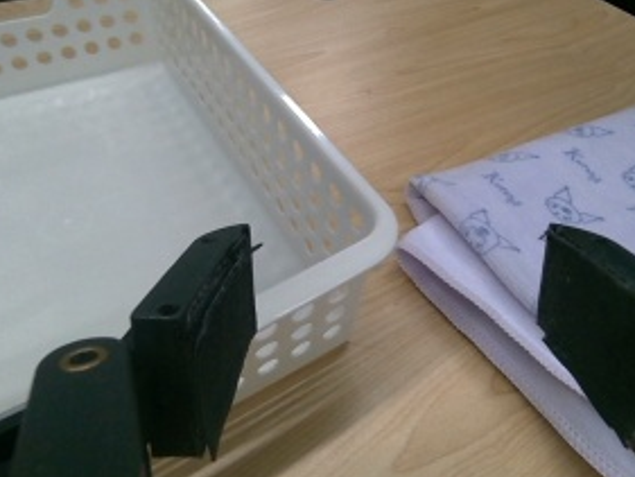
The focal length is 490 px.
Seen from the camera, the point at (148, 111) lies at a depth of 32.9 cm.
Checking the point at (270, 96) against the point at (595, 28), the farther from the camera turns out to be the point at (595, 28).
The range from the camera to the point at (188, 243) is 26.1 cm.
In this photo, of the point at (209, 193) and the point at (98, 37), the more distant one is the point at (98, 37).
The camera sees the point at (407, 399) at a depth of 21.1 cm.
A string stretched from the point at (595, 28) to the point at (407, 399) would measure 40.9 cm.
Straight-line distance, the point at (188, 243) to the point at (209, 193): 3.6 cm.
